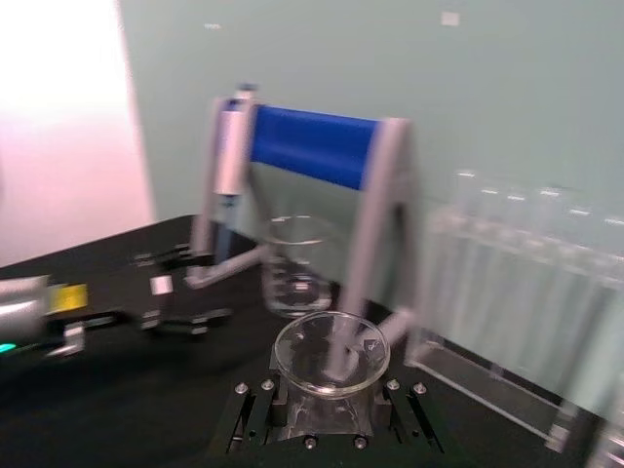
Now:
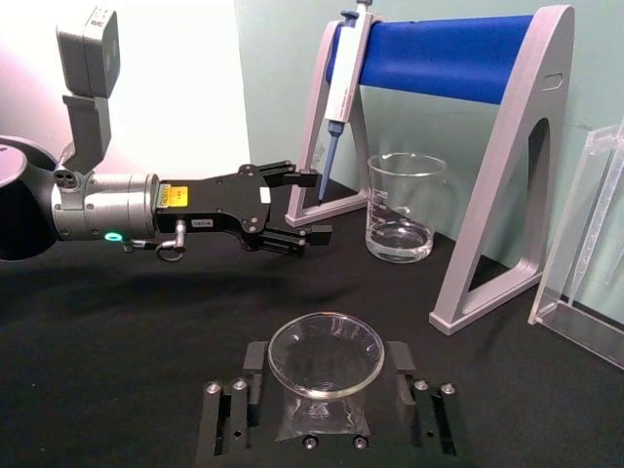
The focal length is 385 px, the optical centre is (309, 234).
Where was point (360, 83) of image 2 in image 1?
[249, 160]
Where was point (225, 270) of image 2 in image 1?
[128, 348]
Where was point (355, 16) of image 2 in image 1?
[240, 102]
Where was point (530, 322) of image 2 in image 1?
[410, 365]
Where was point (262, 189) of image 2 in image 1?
[159, 279]
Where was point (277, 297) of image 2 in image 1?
[183, 373]
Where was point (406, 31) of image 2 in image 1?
[285, 118]
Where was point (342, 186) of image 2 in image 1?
[244, 238]
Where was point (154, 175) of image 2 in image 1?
[42, 278]
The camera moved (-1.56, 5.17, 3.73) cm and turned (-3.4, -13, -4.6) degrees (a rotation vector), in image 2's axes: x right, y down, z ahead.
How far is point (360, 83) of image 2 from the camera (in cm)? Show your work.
Same point in image 1: (249, 160)
Lens distortion: small
Without the rotation = (249, 160) rotated by (3.4, 13, 4.6) degrees = (344, 136)
Parallax in y = 136 - 83 = 53 px
Pixels from centre = 136 - 234 = -98 px
Depth = (focal length * move down - pixels from centre * move ahead) / parallax = (385 * 5.17 - (-98) * 3.73) / 53 = (1990.45 - (-365.54)) / 53 = 2355.99 / 53 = 44.5 cm
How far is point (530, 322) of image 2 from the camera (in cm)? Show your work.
Same point in image 1: (410, 365)
Lens distortion: small
Without the rotation = (410, 365) rotated by (3.4, 13, 4.6) degrees = (497, 362)
Parallax in y = 362 - 322 = 40 px
Pixels from centre = 362 - 234 = 128 px
Depth = (focal length * move down - pixels from centre * move ahead) / parallax = (385 * 5.17 - 128 * 3.73) / 40 = (1990.45 - 477.44) / 40 = 1513.01 / 40 = 37.8 cm
